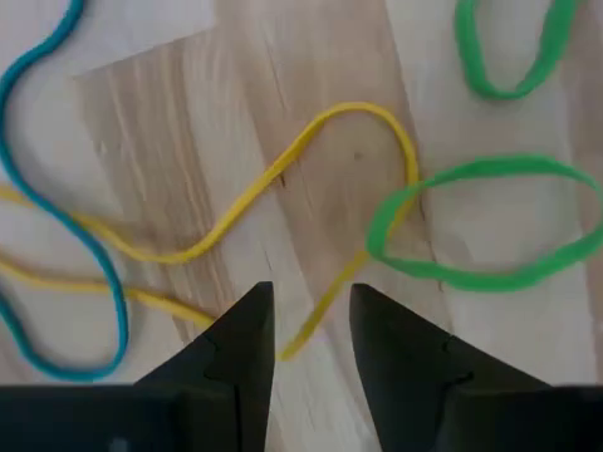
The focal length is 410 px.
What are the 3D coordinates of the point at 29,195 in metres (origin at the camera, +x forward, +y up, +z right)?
(0.109, 0.009, -0.076)

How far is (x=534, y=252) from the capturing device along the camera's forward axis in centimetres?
13.1

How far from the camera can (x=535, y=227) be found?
0.422 ft

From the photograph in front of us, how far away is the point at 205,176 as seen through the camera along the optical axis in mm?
114

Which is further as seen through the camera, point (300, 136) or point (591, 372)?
point (591, 372)

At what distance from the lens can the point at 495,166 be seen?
4.80 inches

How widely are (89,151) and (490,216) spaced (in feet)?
0.388

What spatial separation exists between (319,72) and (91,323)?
0.333 ft

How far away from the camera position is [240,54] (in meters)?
0.107

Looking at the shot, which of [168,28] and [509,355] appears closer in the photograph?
[168,28]

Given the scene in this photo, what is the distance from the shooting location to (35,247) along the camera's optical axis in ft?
0.376

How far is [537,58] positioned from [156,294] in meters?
0.128

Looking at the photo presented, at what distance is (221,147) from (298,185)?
0.024 meters

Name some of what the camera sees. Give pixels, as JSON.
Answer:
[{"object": "thin yellow rubber band", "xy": [244, 202]}]

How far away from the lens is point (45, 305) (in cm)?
12.0

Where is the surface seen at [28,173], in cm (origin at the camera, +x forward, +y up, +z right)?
(10.9, 1.5, -7.7)

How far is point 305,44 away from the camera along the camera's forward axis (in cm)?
10.8
